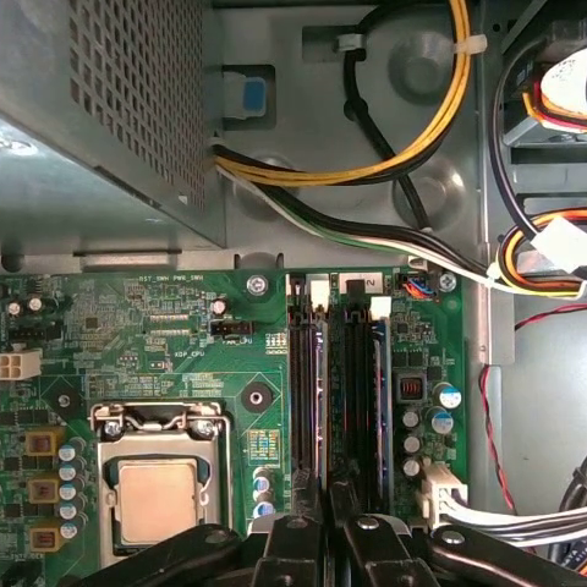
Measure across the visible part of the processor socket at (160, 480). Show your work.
Actual size ≈ 5.0 cm
Opposite edges: (99, 485), (230, 475)
Size in pixels = sqrt((230 - 99)^2 + (485 - 475)^2) = 131 px
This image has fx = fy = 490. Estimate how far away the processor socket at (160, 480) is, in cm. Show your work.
Depth = focal length * actual size / size in pixels = 490 * 5.0 / 131 = 18.7 cm
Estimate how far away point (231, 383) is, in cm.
18.6
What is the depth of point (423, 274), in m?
0.184
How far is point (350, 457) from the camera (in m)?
0.173
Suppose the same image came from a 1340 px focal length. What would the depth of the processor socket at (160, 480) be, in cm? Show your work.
Depth = focal length * actual size / size in pixels = 1340 * 5.0 / 131 = 51.1 cm
